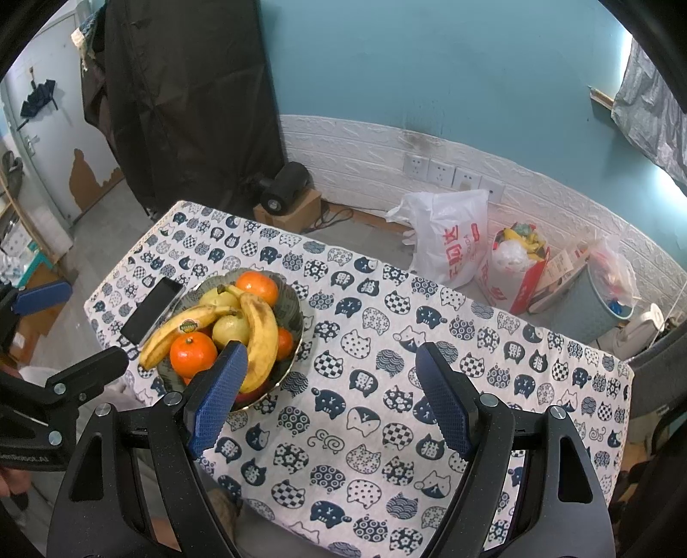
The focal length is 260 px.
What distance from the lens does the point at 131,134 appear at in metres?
0.565

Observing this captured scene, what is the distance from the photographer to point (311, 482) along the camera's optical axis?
247mm

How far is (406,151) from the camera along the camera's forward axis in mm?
760

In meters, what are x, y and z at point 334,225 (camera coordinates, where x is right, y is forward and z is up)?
(0.010, 1.071, 0.214)

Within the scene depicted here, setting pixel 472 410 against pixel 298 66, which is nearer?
pixel 472 410

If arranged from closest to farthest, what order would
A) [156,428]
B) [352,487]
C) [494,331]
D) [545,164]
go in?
[156,428] → [352,487] → [494,331] → [545,164]

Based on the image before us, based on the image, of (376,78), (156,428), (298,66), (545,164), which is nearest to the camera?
(156,428)

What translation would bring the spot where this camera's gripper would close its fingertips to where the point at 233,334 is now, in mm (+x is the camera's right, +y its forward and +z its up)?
(-132, 201, -38)

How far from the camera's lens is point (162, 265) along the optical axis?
513 millimetres

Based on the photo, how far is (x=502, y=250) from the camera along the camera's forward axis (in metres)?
0.605

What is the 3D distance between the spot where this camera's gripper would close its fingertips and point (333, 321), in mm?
251

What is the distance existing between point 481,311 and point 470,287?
1.727 ft

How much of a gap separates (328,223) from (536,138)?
83.8 cm

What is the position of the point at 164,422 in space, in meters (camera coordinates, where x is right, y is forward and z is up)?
(-0.052, 0.061, -0.045)

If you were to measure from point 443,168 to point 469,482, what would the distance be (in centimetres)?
85.5

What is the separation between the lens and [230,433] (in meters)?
0.294

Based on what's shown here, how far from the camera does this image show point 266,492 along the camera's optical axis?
0.231 meters

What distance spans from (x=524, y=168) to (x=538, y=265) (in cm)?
28.5

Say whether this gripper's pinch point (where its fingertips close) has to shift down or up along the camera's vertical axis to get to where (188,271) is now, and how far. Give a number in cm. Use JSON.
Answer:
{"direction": "up", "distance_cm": 4.9}

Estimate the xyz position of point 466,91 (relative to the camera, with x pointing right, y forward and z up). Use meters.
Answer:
(0.362, 0.513, 0.503)

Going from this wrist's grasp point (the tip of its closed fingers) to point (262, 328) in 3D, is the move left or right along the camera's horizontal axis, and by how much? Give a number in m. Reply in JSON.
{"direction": "left", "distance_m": 0.084}

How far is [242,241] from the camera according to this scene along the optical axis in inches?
20.38

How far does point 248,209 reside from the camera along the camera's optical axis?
0.977m

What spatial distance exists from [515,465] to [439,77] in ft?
2.816

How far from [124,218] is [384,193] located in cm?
175.4

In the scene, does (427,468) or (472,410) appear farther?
(427,468)

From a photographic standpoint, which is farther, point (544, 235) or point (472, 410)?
point (544, 235)
